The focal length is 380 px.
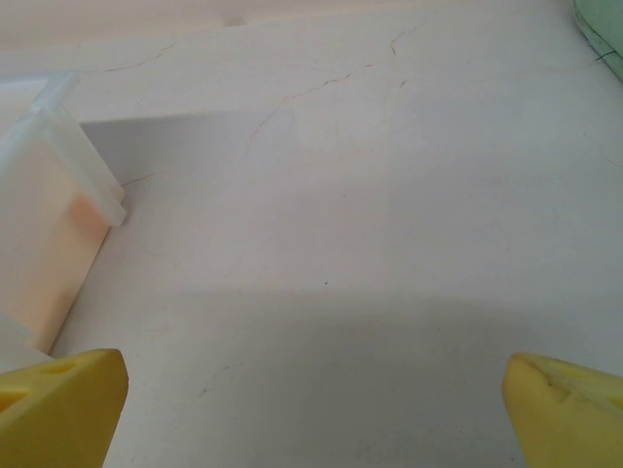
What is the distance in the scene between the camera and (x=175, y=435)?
150 mm

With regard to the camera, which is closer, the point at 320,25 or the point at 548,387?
the point at 548,387

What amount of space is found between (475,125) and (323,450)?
207mm

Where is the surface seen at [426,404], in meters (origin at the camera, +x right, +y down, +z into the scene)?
(0.045, 0.065, 0.146)

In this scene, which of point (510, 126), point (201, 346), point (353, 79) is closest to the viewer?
point (201, 346)

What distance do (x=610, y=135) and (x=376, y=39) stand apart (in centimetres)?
19.5

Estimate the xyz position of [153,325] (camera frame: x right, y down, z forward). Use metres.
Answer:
(-0.075, 0.044, 0.183)

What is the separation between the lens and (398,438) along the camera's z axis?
0.14m

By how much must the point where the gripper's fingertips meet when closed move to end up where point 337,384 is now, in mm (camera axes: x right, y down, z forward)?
(10, 27, 61)

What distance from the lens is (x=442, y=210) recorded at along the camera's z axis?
0.20m

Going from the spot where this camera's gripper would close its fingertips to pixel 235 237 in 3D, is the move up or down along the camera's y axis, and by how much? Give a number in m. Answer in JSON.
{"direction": "up", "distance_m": 0.032}

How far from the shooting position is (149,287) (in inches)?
7.73

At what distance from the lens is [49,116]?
172mm

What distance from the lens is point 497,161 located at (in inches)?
8.69

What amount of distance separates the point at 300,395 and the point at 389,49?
28.2 centimetres

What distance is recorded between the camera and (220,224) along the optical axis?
21.7 centimetres

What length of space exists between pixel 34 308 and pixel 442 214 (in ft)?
0.66

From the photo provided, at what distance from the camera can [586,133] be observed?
226 mm

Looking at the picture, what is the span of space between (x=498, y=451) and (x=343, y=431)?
0.06 meters

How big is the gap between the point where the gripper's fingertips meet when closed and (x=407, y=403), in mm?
71

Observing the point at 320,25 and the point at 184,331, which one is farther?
the point at 320,25

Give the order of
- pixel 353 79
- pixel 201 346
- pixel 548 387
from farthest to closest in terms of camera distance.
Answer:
1. pixel 353 79
2. pixel 201 346
3. pixel 548 387

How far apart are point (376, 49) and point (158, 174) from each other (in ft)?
0.67

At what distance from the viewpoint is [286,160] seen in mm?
245

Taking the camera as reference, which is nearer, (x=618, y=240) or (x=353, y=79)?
(x=618, y=240)

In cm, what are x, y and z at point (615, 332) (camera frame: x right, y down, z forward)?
(12.4, 4.0, 15.3)

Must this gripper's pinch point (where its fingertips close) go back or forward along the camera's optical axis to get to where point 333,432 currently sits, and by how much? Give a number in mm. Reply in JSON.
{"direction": "forward", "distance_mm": 50}
